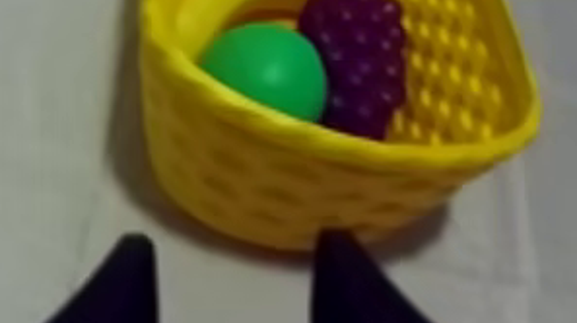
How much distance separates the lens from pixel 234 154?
0.914ft

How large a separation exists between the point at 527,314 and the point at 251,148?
0.193m

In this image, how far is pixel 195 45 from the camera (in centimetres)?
37.7

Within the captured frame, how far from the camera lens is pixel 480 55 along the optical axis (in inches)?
14.28

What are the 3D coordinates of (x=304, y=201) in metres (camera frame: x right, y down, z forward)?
(0.006, 0.016, 0.298)

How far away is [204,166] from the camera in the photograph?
29.7cm

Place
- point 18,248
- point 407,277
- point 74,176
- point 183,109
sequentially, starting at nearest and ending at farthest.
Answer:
point 183,109
point 18,248
point 74,176
point 407,277

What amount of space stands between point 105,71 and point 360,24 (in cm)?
13.3

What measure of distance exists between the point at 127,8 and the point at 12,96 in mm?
89

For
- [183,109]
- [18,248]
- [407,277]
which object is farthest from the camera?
[407,277]

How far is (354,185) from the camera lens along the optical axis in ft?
0.936

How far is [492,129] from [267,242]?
0.379 feet

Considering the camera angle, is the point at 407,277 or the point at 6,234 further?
the point at 407,277

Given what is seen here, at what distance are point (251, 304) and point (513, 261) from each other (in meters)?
0.153

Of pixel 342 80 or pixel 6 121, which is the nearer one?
pixel 6 121

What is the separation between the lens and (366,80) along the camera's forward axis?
374mm

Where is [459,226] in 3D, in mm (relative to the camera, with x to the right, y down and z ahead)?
(91, 36, 397)

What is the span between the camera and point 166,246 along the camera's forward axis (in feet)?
1.088

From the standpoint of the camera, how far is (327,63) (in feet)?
1.236

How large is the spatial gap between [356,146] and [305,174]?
0.085 ft

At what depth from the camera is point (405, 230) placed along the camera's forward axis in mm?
383

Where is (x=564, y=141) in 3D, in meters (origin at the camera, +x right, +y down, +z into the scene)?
(0.179, -0.011, 0.468)

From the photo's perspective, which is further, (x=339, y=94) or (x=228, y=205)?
(x=339, y=94)
